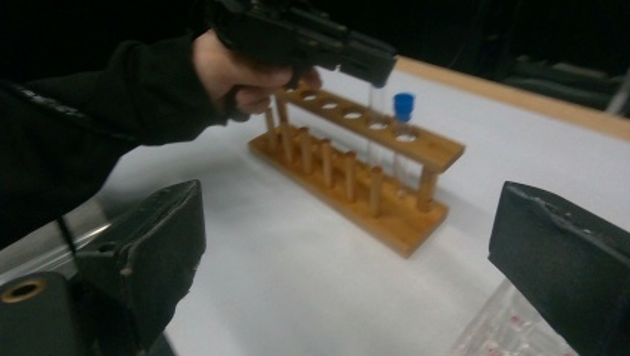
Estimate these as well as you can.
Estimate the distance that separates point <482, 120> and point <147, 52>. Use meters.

Around 0.40m, point to point.

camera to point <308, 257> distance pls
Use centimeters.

It's 29cm away.

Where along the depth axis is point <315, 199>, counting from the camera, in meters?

0.35m or so.

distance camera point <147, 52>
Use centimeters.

Point <147, 52> sits about 26cm away.

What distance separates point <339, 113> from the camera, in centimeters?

Point <339, 113> sits about 31cm away.

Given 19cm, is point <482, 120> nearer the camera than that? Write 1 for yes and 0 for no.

0

